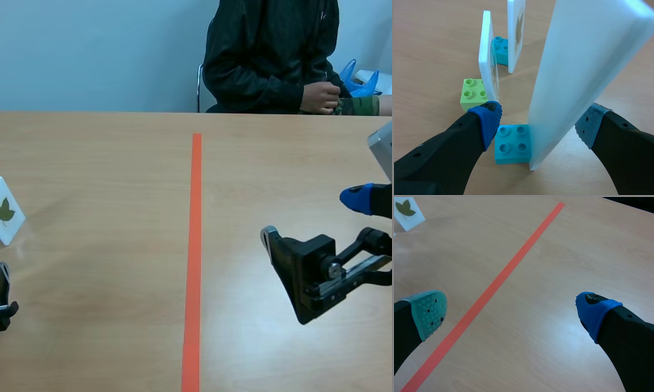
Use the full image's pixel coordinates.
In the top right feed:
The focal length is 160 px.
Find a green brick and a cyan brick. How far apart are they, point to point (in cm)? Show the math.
Green brick: at (473, 94), depth: about 16.3 cm
Cyan brick: at (513, 142), depth: about 14.3 cm
Gap in the image plane: about 6.1 cm
Depth gap = 16.3 - 14.3 = 2.0 cm
Straight-line distance = sqrt(gap in the image plane^2 + depth gap^2) = sqrt(6.1^2 + 2.0^2) = 6.4 cm
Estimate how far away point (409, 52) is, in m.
0.207
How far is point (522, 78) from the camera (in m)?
0.205
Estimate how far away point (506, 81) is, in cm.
20.0
